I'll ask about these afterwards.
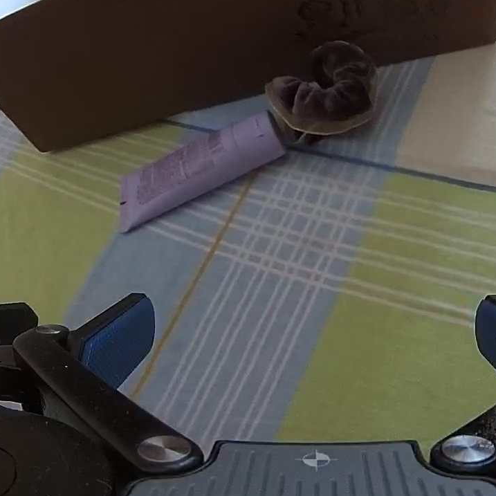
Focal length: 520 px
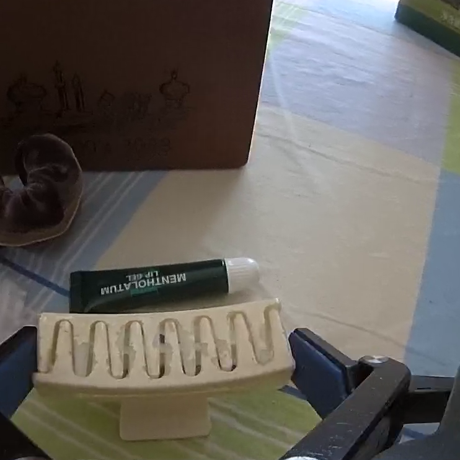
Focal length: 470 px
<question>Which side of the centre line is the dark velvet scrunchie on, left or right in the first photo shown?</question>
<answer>right</answer>
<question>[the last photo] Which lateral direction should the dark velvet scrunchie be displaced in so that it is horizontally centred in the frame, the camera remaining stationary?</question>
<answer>right</answer>
